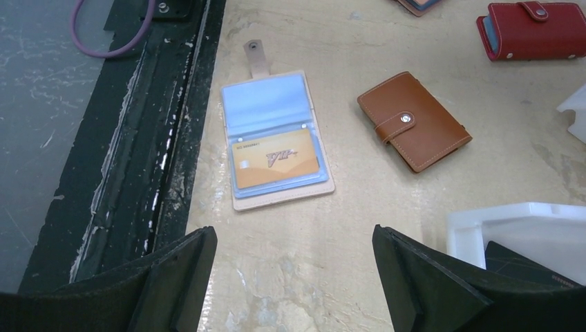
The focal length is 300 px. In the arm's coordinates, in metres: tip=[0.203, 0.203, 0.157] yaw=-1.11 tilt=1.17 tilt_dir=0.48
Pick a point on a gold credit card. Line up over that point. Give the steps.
Gold credit card: pixel (273, 158)
Going straight down, the gripper lands at: (302, 252)
Gap right in the picture ≈ -0.031 m
Gap up in the picture ≈ 0.096 m
Picture right, in the arm's axes = (cos(yaw), sin(yaw)) = (cos(-1.11), sin(-1.11)) = (0.445, -0.896)
Picture up, in the arm's axes = (-sin(yaw), cos(yaw)) = (0.896, 0.445)
Move = gap right × picture right + gap up × picture up = -0.031 × (0.445, -0.896) + 0.096 × (0.896, 0.445) = (0.072, 0.070) m
Target = tip + move = (0.203, 0.203) + (0.072, 0.070) = (0.275, 0.273) m
Distance to move = √(0.072² + 0.070²) = 0.100 m
Lined up before the move (within 0.02 m)? 0.100 ≥ 0.02, so no
